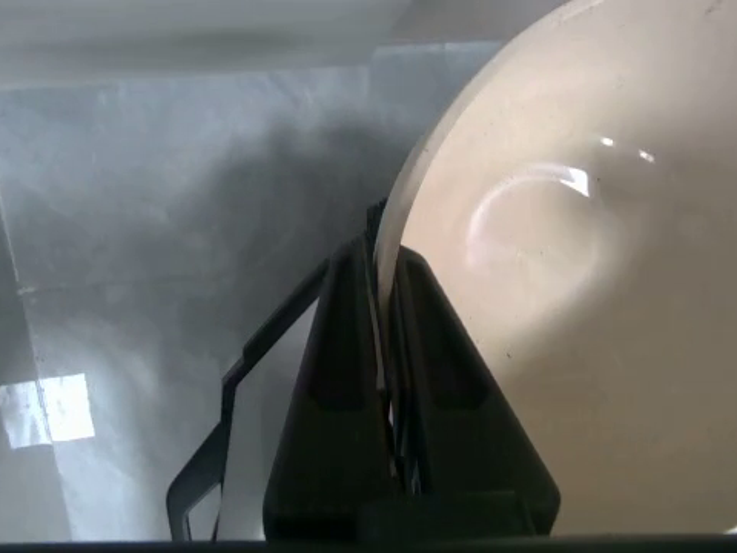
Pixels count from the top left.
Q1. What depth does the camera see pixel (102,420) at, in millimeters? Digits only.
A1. 641

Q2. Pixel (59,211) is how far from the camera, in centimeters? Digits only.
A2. 55.4

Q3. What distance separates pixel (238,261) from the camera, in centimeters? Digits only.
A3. 61.5

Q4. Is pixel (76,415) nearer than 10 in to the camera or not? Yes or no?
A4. No

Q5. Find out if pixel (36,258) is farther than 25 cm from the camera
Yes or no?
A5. Yes

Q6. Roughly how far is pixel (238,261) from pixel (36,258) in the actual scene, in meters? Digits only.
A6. 0.235

